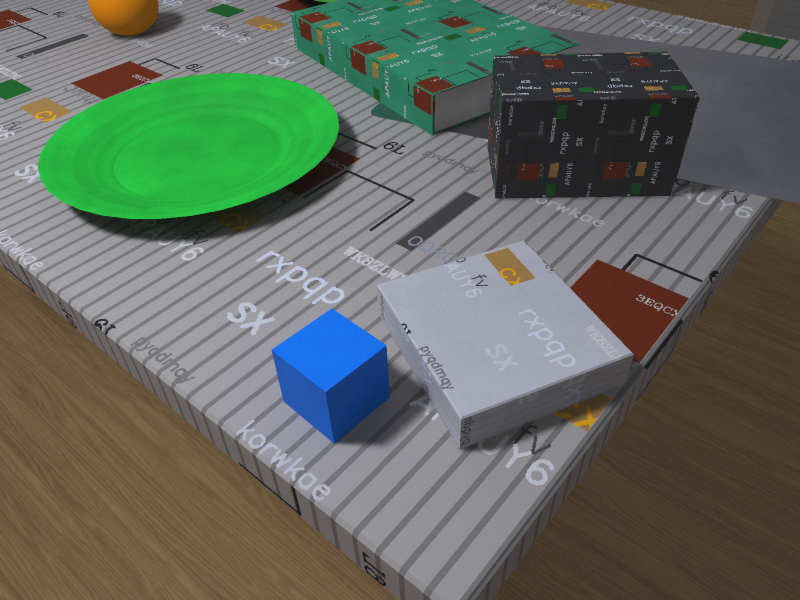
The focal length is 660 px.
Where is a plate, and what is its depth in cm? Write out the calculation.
Location: (188, 146)
Endpoints: (39, 174), (337, 117)
Size in the image = sqrt((337 - 39)^2 + (174 - 117)^2) = 303 px
Physical size ≈ 20.9 cm
Distance = focal length * physical size / size in the image = 660 * 20.9 / 303 = 45.5 cm
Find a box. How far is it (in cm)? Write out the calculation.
Location: (500, 341)
Endpoints: (412, 369), (583, 302)
Size in the image = sqrt((583 - 412)^2 + (369 - 302)^2) = 184 px
Physical size ≈ 9.2 cm
Distance = focal length * physical size / size in the image = 660 * 9.2 / 184 = 33.0 cm
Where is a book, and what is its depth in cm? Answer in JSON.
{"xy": [420, 53], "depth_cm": 54.2}
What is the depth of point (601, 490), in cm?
103.7
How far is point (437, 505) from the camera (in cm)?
27.6
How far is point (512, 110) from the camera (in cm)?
39.9
